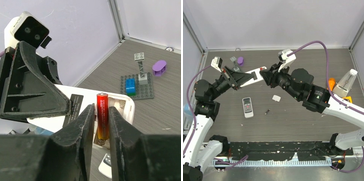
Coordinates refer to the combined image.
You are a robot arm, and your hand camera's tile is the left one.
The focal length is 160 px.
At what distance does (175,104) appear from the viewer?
1.747 feet

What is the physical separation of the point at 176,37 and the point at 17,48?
2.192ft

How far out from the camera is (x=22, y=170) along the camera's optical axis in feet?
0.104

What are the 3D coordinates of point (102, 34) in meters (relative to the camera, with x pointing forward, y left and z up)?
(0.837, -0.060, 0.286)

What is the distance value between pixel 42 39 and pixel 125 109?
19.4 centimetres

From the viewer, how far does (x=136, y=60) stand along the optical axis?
53.3 centimetres

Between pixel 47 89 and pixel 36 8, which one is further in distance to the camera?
pixel 36 8

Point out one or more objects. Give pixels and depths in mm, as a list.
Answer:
- battery (102, 105): 141 mm

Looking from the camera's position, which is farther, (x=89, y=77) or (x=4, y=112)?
(x=89, y=77)

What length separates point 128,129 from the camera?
9.0cm

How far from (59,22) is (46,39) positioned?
43.5 centimetres

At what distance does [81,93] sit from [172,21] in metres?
0.636

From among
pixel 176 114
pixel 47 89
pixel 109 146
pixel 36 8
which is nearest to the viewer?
pixel 109 146

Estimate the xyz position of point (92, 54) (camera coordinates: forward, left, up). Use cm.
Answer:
(85.2, -1.0, 18.5)

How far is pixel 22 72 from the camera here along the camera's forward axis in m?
0.216

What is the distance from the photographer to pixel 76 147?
68mm

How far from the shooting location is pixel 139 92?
61.0 centimetres

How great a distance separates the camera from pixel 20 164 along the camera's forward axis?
32 millimetres
